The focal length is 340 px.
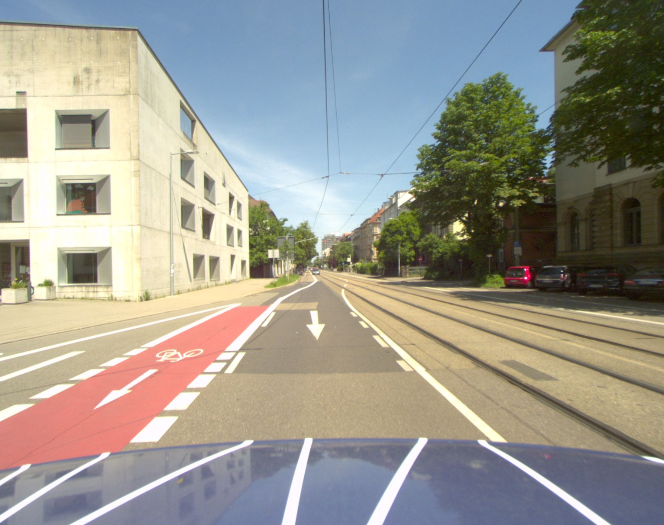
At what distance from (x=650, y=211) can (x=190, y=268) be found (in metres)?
28.4

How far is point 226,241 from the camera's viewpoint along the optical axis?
109 ft

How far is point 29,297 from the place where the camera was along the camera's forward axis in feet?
46.5

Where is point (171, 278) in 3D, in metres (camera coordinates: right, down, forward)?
(-9.59, 0.95, 19.36)

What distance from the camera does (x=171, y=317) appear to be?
12.5 metres

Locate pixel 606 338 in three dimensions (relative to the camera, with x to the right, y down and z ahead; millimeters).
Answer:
(6422, 1801, 8456)

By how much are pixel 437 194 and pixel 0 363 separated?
29.2 meters

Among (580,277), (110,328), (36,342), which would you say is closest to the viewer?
(36,342)

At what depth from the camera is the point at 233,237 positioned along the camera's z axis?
120ft

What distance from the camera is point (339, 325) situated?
10.4m

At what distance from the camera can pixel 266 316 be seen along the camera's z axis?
11.7 metres

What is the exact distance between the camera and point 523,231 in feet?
113

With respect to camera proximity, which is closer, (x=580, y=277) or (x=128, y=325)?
(x=128, y=325)

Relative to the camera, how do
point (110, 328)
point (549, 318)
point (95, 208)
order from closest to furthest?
point (110, 328) → point (549, 318) → point (95, 208)

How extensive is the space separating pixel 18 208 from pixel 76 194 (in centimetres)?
382

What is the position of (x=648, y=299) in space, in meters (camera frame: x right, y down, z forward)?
(12.12, 1.43, 13.95)

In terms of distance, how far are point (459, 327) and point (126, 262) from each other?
50.3 ft

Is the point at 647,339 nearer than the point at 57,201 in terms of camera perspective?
Yes

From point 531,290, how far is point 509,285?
133cm

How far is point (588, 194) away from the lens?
2602 centimetres

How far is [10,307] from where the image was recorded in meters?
13.2

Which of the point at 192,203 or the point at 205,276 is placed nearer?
the point at 192,203

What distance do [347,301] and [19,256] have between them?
19.9 meters
